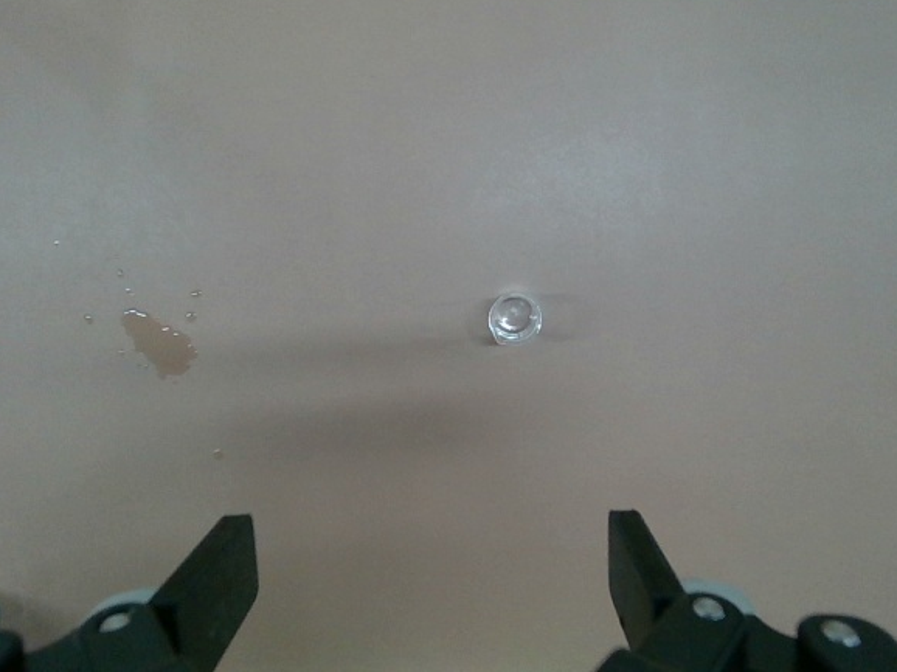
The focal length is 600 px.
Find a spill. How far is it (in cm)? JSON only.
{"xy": [168, 349], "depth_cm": 65.1}
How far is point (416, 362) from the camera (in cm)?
64.2
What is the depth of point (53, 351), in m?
0.656
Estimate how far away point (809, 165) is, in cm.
60.6
